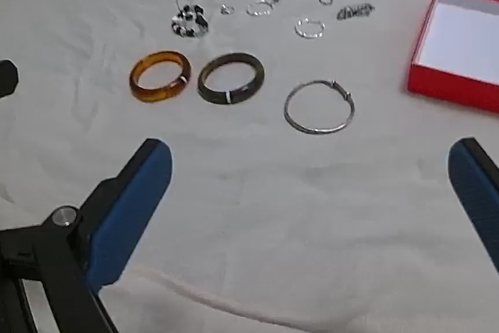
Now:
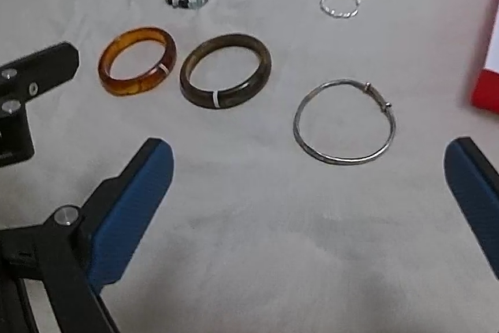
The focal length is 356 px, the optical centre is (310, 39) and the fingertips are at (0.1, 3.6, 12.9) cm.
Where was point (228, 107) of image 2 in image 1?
[236, 103]
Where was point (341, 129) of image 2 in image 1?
[316, 111]
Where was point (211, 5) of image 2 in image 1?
[212, 33]
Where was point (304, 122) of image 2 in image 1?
[291, 108]
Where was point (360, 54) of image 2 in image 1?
[327, 63]
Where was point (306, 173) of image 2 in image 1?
[295, 141]
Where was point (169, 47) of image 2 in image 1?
[185, 65]
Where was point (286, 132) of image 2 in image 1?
[278, 115]
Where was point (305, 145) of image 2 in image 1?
[293, 122]
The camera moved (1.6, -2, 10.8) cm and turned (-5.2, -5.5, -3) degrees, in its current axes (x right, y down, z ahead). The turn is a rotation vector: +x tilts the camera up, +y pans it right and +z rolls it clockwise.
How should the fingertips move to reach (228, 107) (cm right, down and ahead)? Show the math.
In image 1: (236, 103)
Lens distortion: small
Corrected for the turn = (236, 103) rotated by (5.2, 5.5, 3) degrees = (269, 66)
Disparity in x = 269 - 228 = 41 px
Pixels from centre = 269 - 310 = -41 px
Depth = (focal length · move right - pixels from centre · move ahead) / disparity = (356 · 1.6 - (-41) · 10.8) / 41 = (569.6 - (-442.8)) / 41 = 1012.4 / 41 = 24.7 cm
Right of the camera ≈ -5.8 cm
Down from the camera ≈ 4.9 cm
From the fingertips = (right, down, depth) - fingertips = (-5.8, 4.9, 24.7) - (0.1, 3.6, 12.9) = (-5.9, 1.3, 11.8) cm
If I closed now, would that point be between the fingertips? no
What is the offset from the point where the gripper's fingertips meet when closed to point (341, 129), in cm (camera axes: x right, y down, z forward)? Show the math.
In image 1: (316, 111)
Lens distortion: small
Corrected for the turn = (316, 111) rotated by (5.2, 5.5, 3) degrees = (347, 79)
Disparity in y = 79 - 129 = -50 px
Pixels from centre = 79 - 39 = 40 px
Depth = (focal length · move down - pixels from centre · move ahead) / disparity = (356 · (-2) - 40 · 10.8) / (-50) = (-712 - 432) / (-50) = -1144 / (-50) = 22.9 cm
Right of the camera = (x - centre x) · depth / focal length = (341 - 310) · 22.9 / 356 = 2.0 cm
Down from the camera = (y - centre y) · depth / focal length = (129 - 39) · 22.9 / 356 = 5.8 cm
From the fingertips = (right, down, depth) - fingertips = (2.0, 5.8, 22.9) - (0.1, 3.6, 12.9) = (1.9, 2.2, 10.0) cm
If I closed now, would that point be between the fingertips? no
